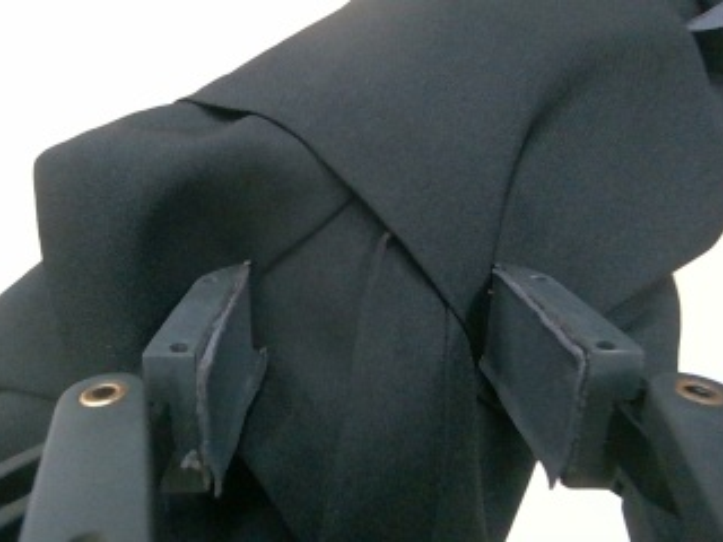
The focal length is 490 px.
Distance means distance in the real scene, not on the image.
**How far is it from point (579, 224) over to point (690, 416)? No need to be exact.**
about 8cm

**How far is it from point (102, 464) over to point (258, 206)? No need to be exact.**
about 6cm

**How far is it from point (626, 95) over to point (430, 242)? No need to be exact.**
about 10cm

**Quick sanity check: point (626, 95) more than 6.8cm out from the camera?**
yes

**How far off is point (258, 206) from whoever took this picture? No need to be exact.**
about 10cm

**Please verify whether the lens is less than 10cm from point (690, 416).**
yes

